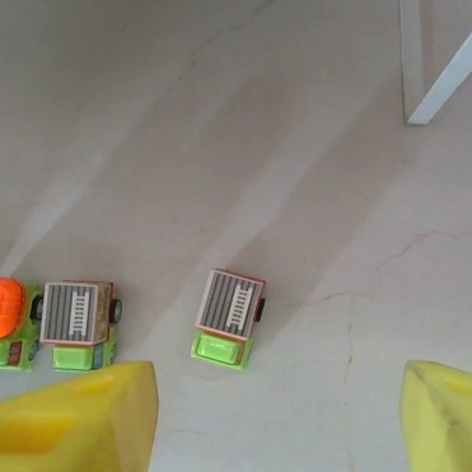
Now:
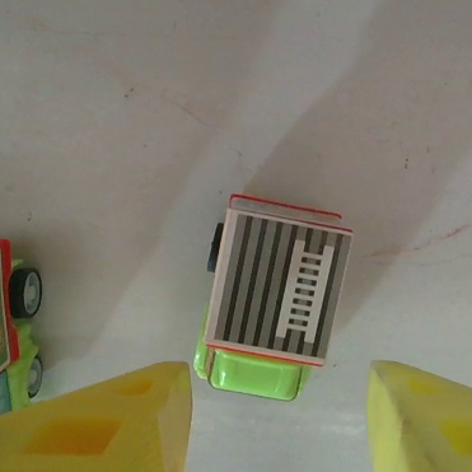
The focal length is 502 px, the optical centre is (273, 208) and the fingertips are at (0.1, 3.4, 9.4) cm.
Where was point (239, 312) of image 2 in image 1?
[211, 314]
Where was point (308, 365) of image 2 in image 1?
[240, 341]
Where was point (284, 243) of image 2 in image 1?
[232, 285]
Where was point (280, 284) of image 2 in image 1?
[229, 303]
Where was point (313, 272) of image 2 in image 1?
[243, 298]
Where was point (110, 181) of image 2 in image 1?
[161, 261]
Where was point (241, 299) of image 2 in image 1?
[212, 309]
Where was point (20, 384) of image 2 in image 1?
[107, 353]
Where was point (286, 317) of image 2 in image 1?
[230, 318]
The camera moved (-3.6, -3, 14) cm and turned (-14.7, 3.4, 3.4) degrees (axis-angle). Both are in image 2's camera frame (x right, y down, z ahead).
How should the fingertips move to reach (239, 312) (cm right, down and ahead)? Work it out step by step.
Same point in image 1: (211, 314)
Lens distortion: small
Without the rotation = (211, 314) rotated by (14.7, -3.4, -3.4) degrees = (185, 188)
Shift in y = 188 − 312 = -124 px
Pixels from centre = 188 − 208 = -20 px
Depth = (focal length × move down − pixels from centre × move ahead) ÷ shift = (502 × (-3) − (-20) × 14) ÷ (-124) = (-1506 − (-280)) ÷ (-124) = -1226 ÷ (-124) = 9.9 cm
Right of the camera = (x − centre x) × depth ÷ focal length = (239 − 273) × 9.9 ÷ 502 = -0.7 cm
Down from the camera = (y − centre y) × depth ÷ focal length = (312 − 208) × 9.9 ÷ 502 = 2.1 cm
From the fingertips = (right, down, depth) − fingertips = (-0.7, 2.1, 9.9) − (0.1, 3.4, 9.4) = (-0.8, -1.3, 0.5) cm
If I closed now, would that point be between the fingertips? maybe
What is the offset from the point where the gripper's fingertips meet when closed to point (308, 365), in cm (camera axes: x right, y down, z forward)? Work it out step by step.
Same point in image 1: (240, 341)
Lens distortion: small
Without the rotation = (240, 341) rotated by (14.7, -3.4, -3.4) degrees = (215, 212)
Shift in y = 212 − 365 = -153 px
Pixels from centre = 212 − 208 = 4 px
Depth = (focal length × move down − pixels from centre × move ahead) ÷ shift = (502 × (-3) − 4 × 14) ÷ (-153) = (-1506 − 56) ÷ (-153) = -1562 ÷ (-153) = 10.2 cm
Right of the camera = (x − centre x) × depth ÷ focal length = (308 − 273) × 10.2 ÷ 502 = 0.7 cm
Down from the camera = (y − centre y) × depth ÷ focal length = (365 − 208) × 10.2 ÷ 502 = 3.2 cm
From the fingertips = (right, down, depth) − fingertips = (0.7, 3.2, 10.2) − (0.1, 3.4, 9.4) = (0.6, -0.2, 0.8) cm
If I closed now, would that point be between the fingertips? maybe
